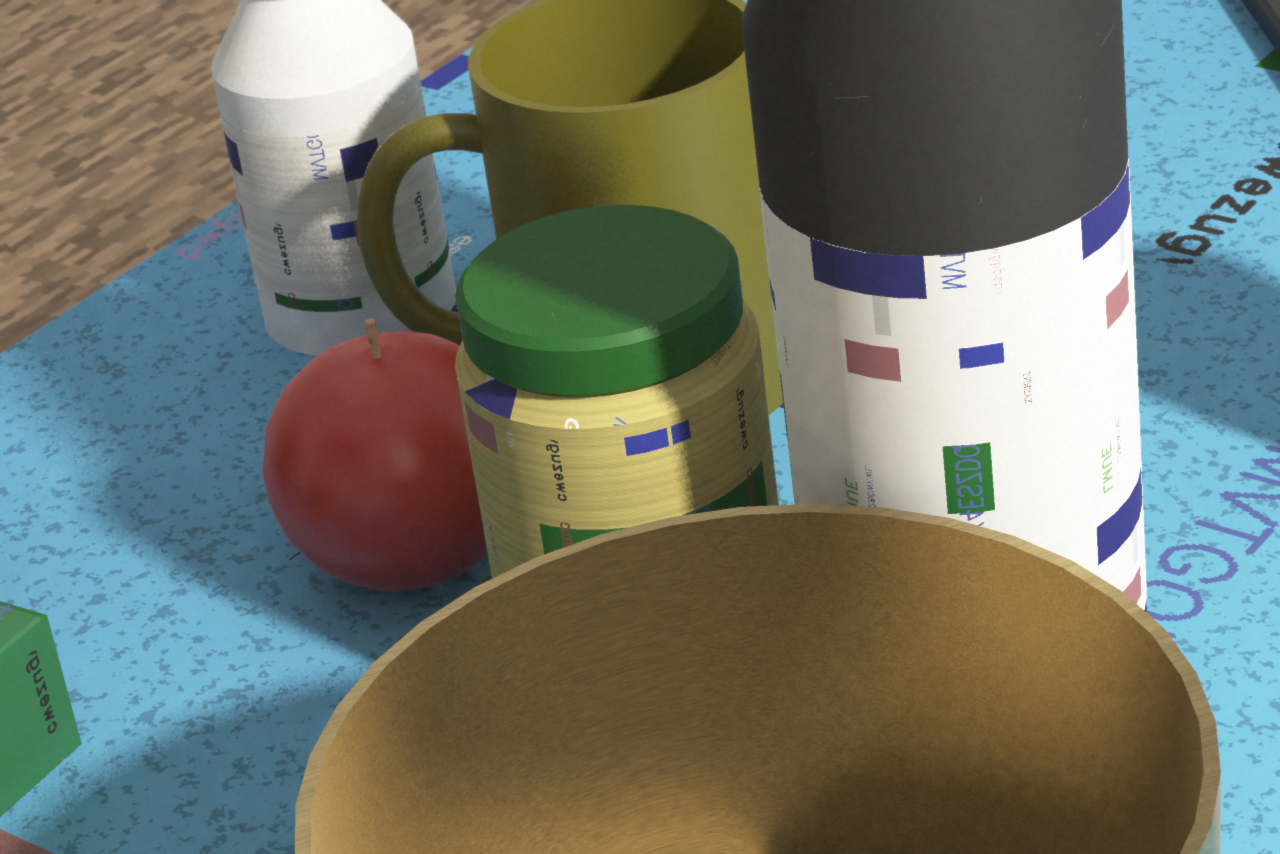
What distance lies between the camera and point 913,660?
657mm

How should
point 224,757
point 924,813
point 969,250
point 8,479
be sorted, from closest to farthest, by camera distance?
point 969,250 < point 924,813 < point 224,757 < point 8,479

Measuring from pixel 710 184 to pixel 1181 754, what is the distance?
26.4cm

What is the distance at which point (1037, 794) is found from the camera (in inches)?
25.79

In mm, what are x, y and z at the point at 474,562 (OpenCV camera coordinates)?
(-42, 34, 793)

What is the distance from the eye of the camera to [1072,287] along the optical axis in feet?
2.065

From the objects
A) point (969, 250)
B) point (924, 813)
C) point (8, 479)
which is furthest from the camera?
point (8, 479)

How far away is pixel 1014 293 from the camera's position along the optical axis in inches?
24.54

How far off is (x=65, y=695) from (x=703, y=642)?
0.592 ft

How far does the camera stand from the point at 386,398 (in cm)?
77.3

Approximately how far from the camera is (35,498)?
86.7cm

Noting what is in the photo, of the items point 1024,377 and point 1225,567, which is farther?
point 1225,567

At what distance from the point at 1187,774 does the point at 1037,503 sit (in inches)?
3.17

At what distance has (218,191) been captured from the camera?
8.262 ft

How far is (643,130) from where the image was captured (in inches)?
31.37

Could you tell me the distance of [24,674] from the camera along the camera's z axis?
0.743 m

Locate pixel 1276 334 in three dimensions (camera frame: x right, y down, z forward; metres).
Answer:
(0.175, -0.025, 0.862)

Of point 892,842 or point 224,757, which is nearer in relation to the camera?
point 892,842

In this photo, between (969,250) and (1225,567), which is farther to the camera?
(1225,567)

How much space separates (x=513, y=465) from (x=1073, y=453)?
0.128 m

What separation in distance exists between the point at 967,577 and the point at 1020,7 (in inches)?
4.63

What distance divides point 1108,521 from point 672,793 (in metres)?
0.110

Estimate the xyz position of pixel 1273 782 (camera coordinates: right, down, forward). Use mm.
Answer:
(142, 79, 703)
